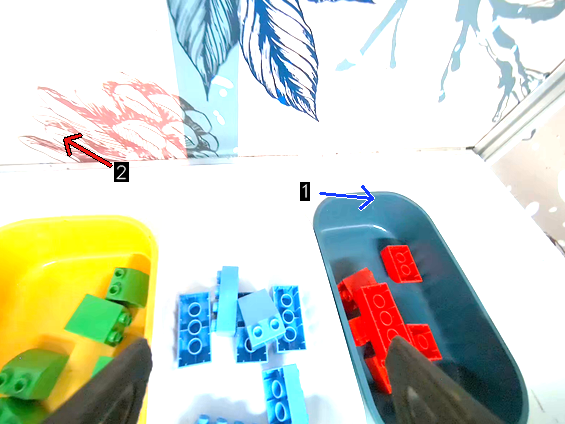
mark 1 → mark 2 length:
17.4 inches.
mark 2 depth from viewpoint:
13.0 inches.
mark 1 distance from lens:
13.2 inches.
